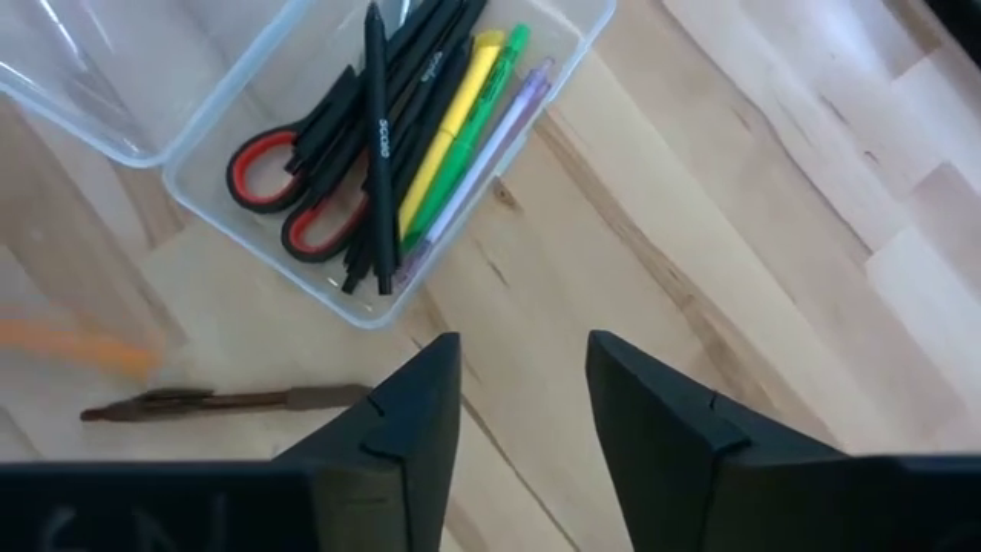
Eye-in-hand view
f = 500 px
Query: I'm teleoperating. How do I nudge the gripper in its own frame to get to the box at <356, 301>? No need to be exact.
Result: Left by 0.08 m, down by 0.05 m, forward by 0.14 m.
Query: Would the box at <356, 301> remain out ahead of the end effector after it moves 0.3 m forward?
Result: No.
